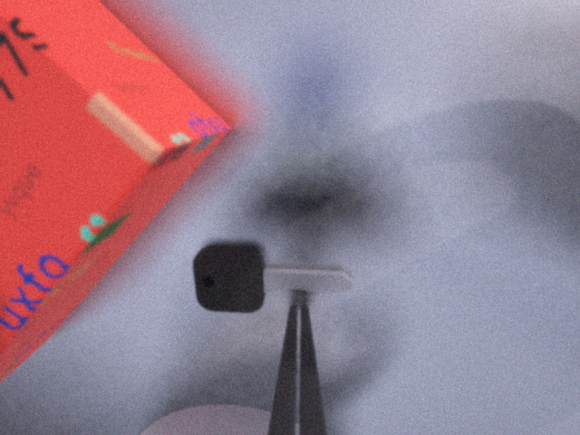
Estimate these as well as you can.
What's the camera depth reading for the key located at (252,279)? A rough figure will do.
9 centimeters
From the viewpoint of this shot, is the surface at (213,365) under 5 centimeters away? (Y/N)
N
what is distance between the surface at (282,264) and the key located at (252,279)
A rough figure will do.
1 centimeter
